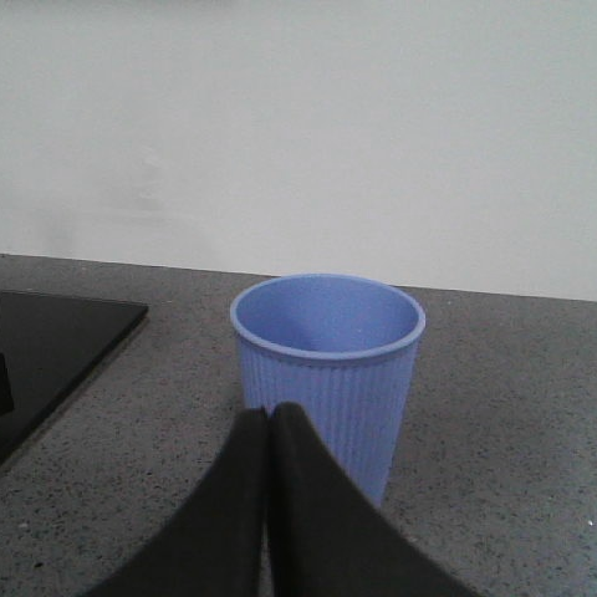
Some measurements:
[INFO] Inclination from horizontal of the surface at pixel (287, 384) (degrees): 88
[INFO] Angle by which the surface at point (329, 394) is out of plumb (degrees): 2
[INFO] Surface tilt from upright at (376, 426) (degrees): 8
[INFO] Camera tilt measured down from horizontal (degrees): 24
